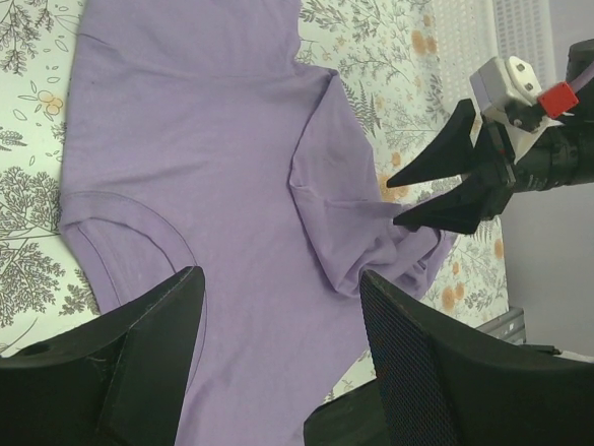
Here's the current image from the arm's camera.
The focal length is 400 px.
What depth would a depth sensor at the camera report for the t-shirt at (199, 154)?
14.0 inches
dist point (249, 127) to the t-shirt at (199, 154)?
2.6 inches
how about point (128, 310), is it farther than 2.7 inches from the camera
Yes
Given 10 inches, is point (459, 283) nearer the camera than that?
No
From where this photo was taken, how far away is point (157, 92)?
13.1 inches
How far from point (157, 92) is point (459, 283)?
21.5 inches
